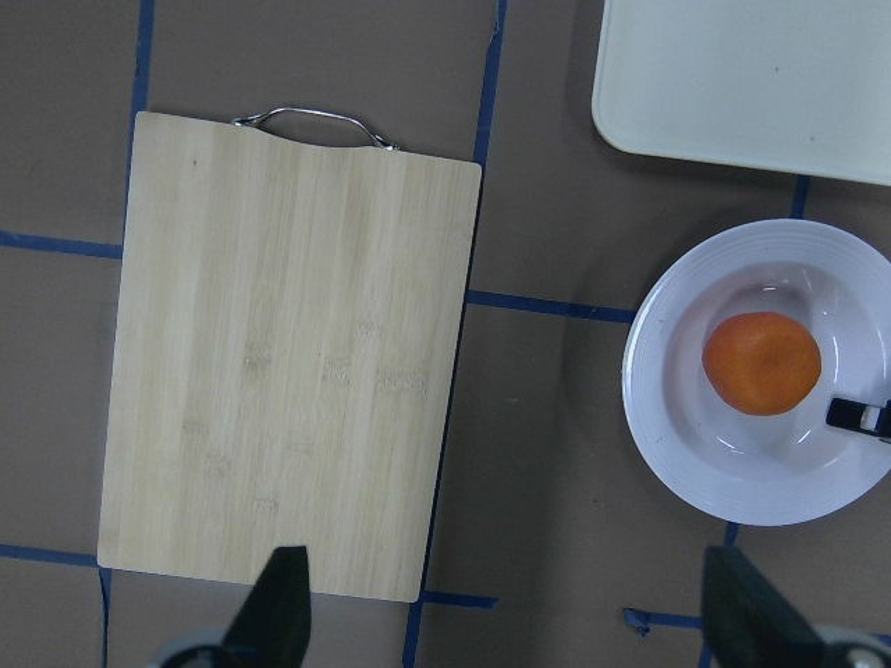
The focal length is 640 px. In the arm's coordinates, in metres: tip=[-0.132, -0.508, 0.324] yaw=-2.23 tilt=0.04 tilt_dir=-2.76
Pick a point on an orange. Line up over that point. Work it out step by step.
Orange: pixel (759, 355)
Spot straight below the gripper: (450, 359)
Offset right in the image ≈ 0.204 m
Offset up in the image ≈ 0.008 m
Image right, in the arm's axes = (cos(yaw), sin(yaw)) = (cos(-2.23), sin(-2.23)) = (-0.612, -0.790)
Image up, in the arm's axes = (-sin(yaw), cos(yaw)) = (0.790, -0.612)
Move = offset right · image right + offset up · image up = 0.204 · (-0.612, -0.790) + 0.008 · (0.790, -0.612) = (-0.119, -0.166) m
New position = tip + move = (-0.132, -0.508) + (-0.119, -0.166) = (-0.251, -0.674) m
Distance to move = √((-0.119)² + (-0.166)²) = 0.204 m
Lined up before the move (within 0.02 m)? 0.204 ≥ 0.02, so no
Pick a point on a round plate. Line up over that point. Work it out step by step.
Round plate: pixel (781, 469)
Spot straight below the gripper: (450, 359)
Offset right in the image ≈ 0.254 m
Offset up in the image ≈ -0.091 m
Image right, in the arm's axes = (cos(yaw), sin(yaw)) = (cos(-2.23), sin(-2.23)) = (-0.612, -0.790)
Image up, in the arm's axes = (-sin(yaw), cos(yaw)) = (0.790, -0.612)
Move = offset right · image right + offset up · image up = 0.254 · (-0.612, -0.790) + (-0.091) · (0.790, -0.612) = (-0.227, -0.145) m
New position = tip + move = (-0.132, -0.508) + (-0.227, -0.145) = (-0.359, -0.653) m
Distance to move = √((-0.227)² + (-0.145)²) = 0.269 m
Lined up before the move (within 0.02 m)? 0.269 ≥ 0.02, so no
